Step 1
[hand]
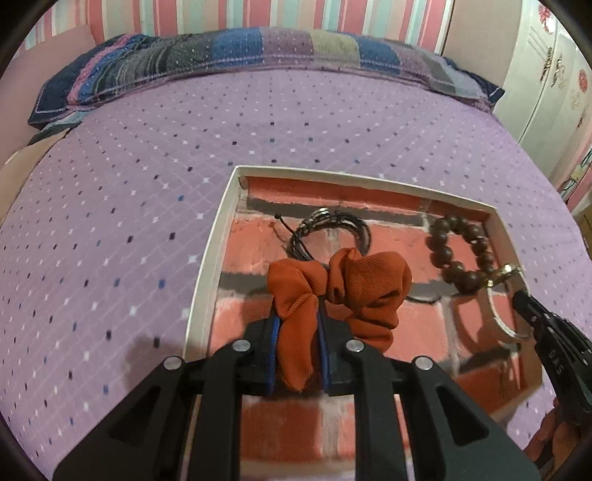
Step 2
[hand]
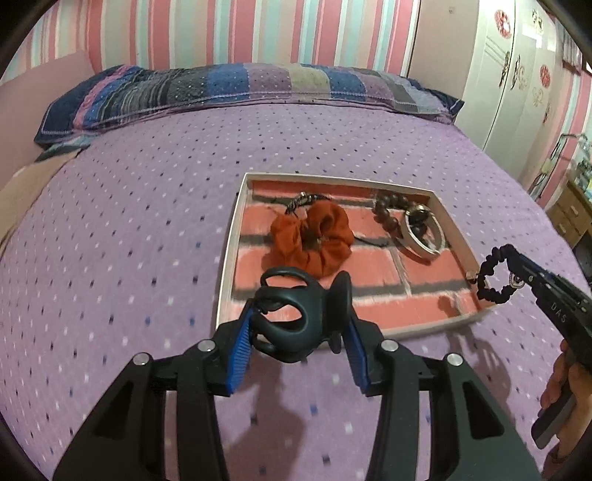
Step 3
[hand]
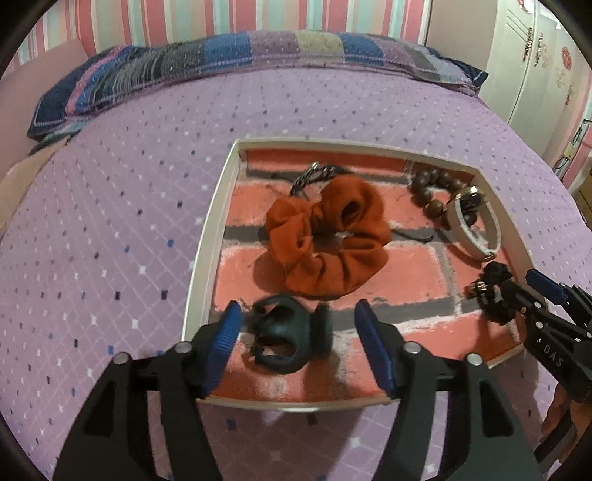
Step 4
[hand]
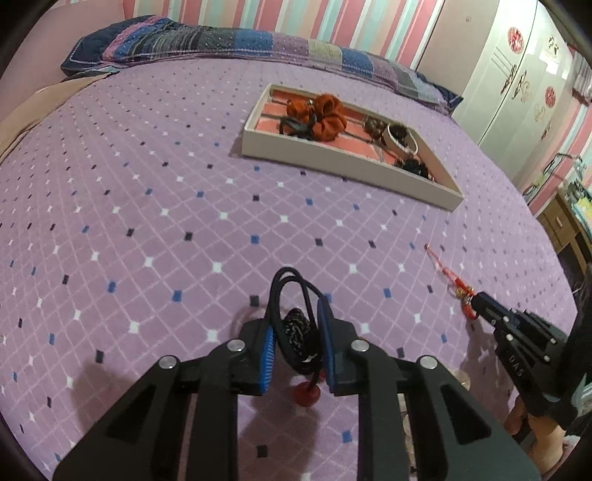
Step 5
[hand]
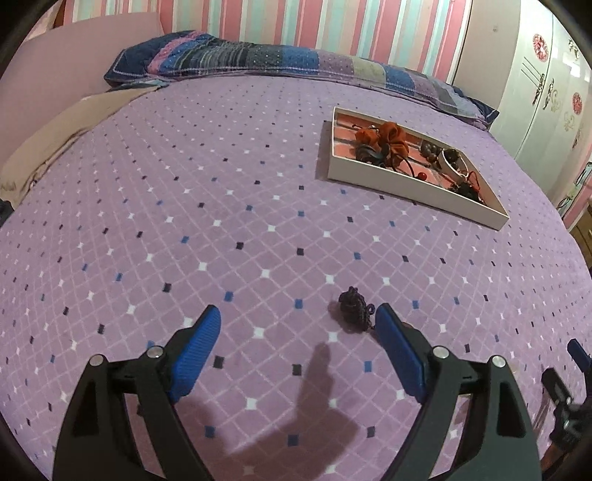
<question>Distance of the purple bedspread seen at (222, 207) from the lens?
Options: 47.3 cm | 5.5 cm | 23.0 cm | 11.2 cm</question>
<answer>23.0 cm</answer>
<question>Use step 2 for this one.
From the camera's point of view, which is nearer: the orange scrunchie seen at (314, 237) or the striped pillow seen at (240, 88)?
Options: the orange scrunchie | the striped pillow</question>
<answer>the orange scrunchie</answer>
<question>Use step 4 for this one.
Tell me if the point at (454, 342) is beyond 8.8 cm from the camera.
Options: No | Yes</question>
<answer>Yes</answer>
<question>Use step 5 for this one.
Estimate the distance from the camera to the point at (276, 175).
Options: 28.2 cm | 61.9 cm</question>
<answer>28.2 cm</answer>
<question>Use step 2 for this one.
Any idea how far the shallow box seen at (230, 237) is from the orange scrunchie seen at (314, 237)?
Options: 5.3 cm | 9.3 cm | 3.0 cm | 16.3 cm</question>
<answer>9.3 cm</answer>
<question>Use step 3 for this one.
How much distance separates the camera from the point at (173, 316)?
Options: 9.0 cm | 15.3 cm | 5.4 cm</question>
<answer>15.3 cm</answer>
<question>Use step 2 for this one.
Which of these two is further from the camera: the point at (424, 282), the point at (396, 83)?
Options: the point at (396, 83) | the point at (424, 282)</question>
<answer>the point at (396, 83)</answer>
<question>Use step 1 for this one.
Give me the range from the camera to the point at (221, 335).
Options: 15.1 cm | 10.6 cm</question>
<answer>15.1 cm</answer>
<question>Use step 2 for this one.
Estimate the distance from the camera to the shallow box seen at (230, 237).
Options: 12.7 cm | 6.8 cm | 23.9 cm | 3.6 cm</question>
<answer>23.9 cm</answer>
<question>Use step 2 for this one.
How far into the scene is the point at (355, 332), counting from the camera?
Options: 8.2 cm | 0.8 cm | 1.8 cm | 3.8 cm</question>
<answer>8.2 cm</answer>
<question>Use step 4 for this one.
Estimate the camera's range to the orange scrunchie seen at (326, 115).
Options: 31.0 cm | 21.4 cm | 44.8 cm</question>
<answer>31.0 cm</answer>
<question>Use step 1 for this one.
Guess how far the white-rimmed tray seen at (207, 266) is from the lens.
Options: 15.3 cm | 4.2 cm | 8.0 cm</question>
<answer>15.3 cm</answer>
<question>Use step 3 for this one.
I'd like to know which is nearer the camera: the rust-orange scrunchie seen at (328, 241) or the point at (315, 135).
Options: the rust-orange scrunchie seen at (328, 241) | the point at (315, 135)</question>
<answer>the rust-orange scrunchie seen at (328, 241)</answer>
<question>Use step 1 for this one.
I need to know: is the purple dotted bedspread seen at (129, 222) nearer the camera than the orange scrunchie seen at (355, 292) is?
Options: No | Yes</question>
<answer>No</answer>
